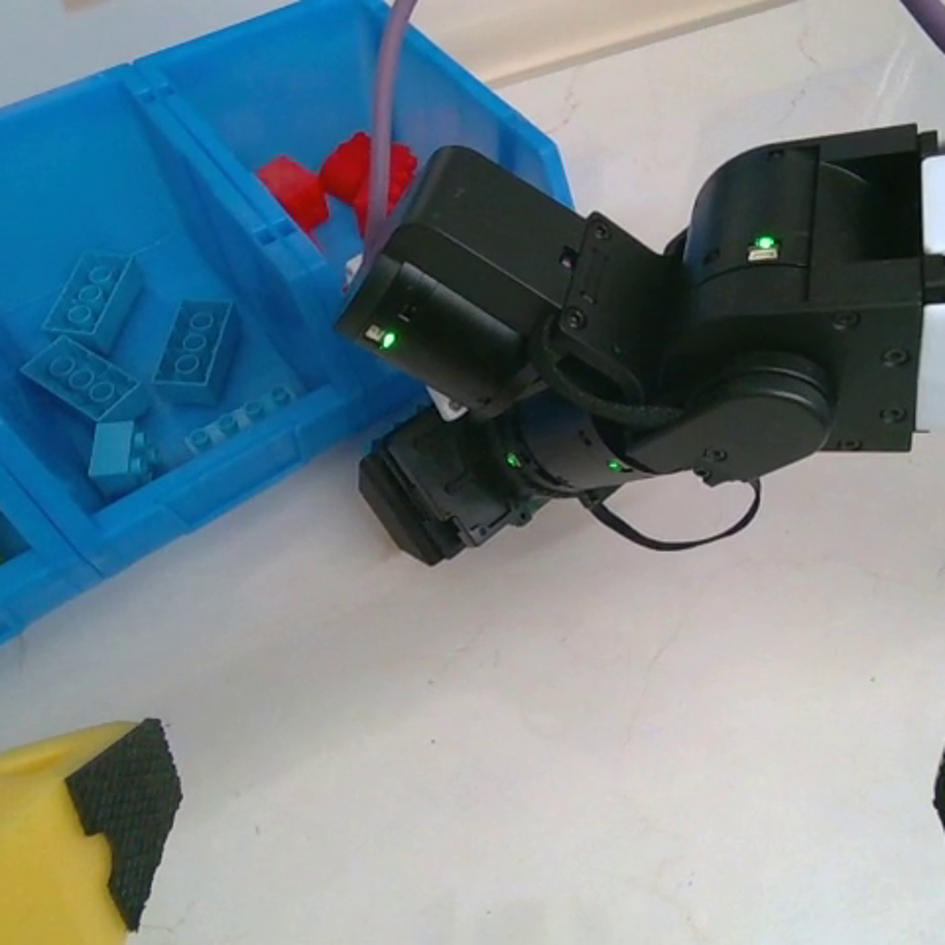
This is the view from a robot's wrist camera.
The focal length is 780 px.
> From the camera's view, which way, right or left, would the gripper need to slide to meet the light-blue lego seen at (71, 373)?
left
> One statement says the blue brick seen at (197, 355) is right of the image centre; another says it is left. Which should be rejected, the second or the first?
the first
